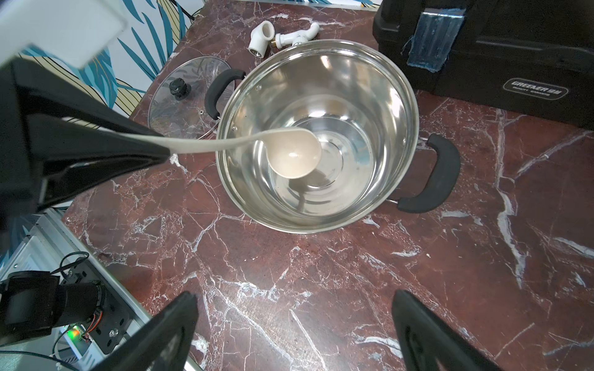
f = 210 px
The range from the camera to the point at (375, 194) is 245 mm.
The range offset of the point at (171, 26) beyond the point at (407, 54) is 331 mm.
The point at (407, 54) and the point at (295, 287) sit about 361 mm from each other.
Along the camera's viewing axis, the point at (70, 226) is 496 mm out.
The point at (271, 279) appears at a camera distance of 337 mm.
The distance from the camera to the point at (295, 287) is 324 mm.
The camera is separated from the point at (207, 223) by 399 mm.
